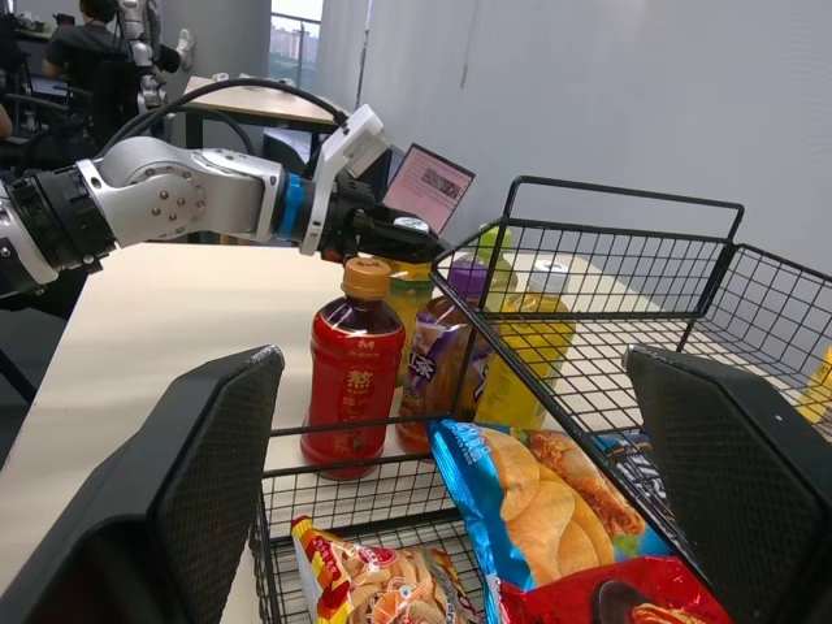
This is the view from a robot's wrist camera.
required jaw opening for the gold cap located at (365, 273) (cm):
2.8
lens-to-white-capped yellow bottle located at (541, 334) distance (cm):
36.1
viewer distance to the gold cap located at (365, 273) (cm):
31.5
